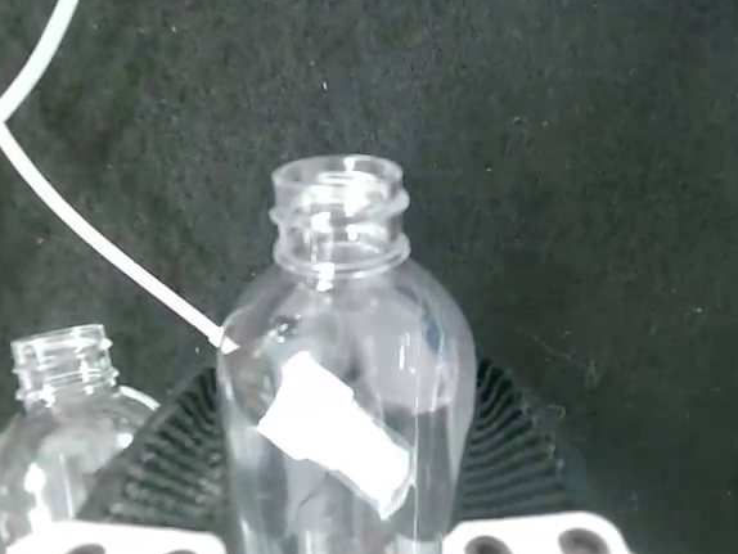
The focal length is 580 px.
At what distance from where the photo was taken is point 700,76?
0.144 metres

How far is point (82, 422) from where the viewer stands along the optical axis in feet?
0.414

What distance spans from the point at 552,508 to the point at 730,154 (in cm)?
10.8

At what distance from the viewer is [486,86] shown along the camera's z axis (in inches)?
5.68

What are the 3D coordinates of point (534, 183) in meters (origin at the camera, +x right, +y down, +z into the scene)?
(0.042, -0.024, 0.147)

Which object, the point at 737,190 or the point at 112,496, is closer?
the point at 112,496

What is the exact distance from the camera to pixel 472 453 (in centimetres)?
9.8

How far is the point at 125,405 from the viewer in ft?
0.441

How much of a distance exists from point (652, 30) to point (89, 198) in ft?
0.474

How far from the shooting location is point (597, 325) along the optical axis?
0.150 meters

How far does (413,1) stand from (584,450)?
0.400 ft

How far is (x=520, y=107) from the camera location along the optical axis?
5.70 inches

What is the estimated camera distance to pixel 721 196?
0.147 meters

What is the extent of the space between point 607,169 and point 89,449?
13.6cm

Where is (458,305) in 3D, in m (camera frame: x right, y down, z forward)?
(0.023, 0.007, 0.149)

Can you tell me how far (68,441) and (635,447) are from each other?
0.136m

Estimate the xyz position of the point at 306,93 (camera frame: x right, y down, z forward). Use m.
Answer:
(-0.015, -0.045, 0.144)

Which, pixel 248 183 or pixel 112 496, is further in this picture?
pixel 248 183

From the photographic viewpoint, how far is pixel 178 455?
0.096 metres

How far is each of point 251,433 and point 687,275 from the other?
0.377 feet
